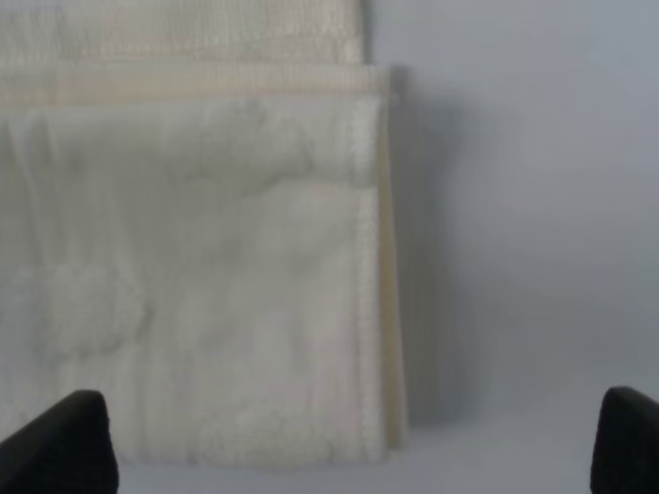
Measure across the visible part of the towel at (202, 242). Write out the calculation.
True span ≈ 13.6 cm
Edge pixels: (202, 32), (202, 462)
Span in pixels = 462 - 32 = 430 px
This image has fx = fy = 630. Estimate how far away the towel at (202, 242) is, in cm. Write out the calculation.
Depth = focal length × true span / span in pixels = 630 × 13.6 / 430 = 19.9 cm
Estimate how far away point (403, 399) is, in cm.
20.0
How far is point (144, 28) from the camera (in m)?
0.18
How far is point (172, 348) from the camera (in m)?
0.21
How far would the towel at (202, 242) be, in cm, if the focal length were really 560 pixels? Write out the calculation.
Depth = focal length × true span / span in pixels = 560 × 13.6 / 430 = 17.7 cm
